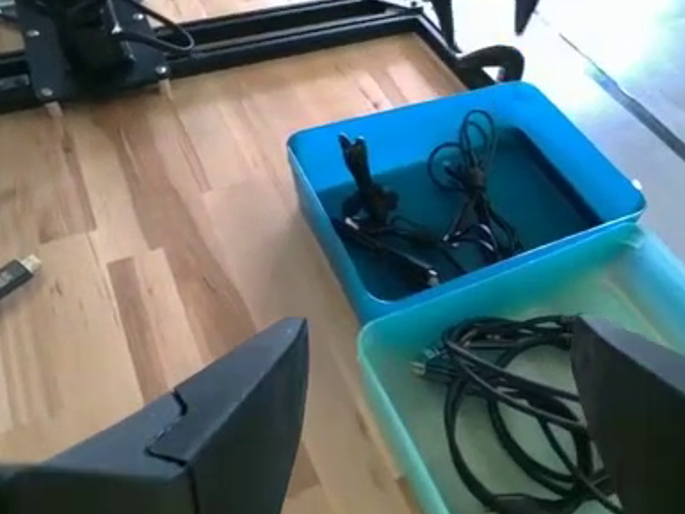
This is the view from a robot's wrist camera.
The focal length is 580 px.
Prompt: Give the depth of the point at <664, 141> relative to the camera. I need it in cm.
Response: 195.6

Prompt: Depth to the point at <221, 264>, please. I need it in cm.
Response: 48.8

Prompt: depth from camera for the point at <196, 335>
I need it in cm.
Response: 44.6

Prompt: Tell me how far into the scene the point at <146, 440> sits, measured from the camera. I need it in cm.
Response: 6.5

